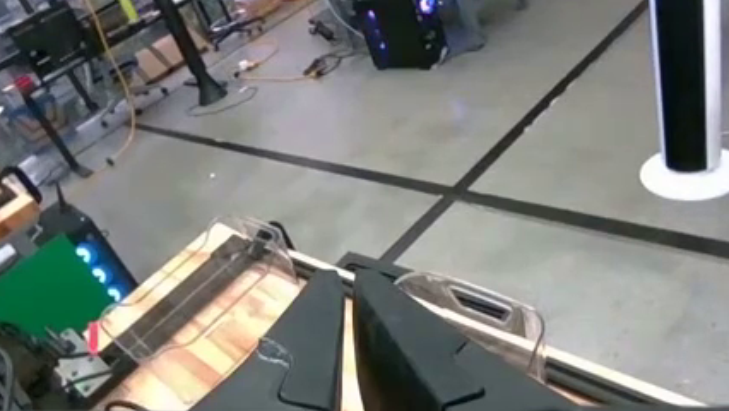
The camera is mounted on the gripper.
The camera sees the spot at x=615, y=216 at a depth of 1.96 m.
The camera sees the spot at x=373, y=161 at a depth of 2.78 m.
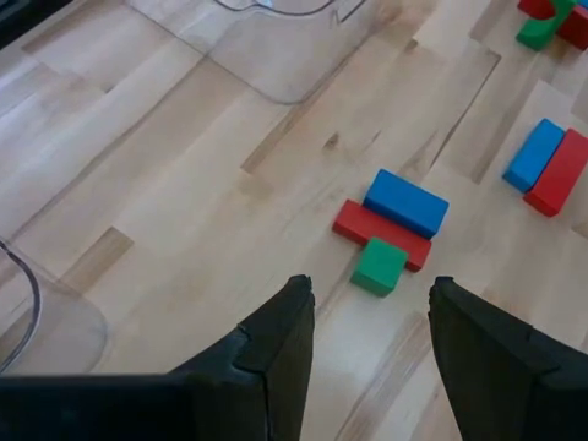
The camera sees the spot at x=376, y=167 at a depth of 0.34 m.
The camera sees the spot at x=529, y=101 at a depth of 0.37 m.
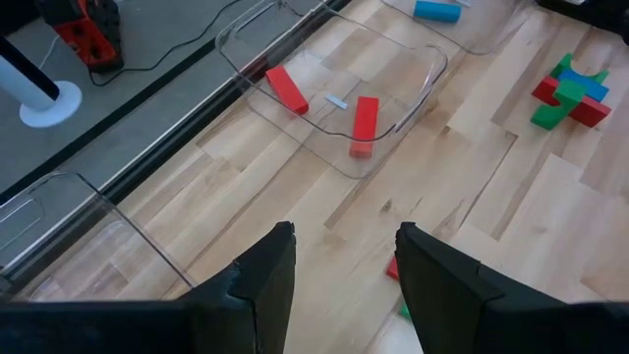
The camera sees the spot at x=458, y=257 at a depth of 0.08 m.
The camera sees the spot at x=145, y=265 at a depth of 0.38 m.
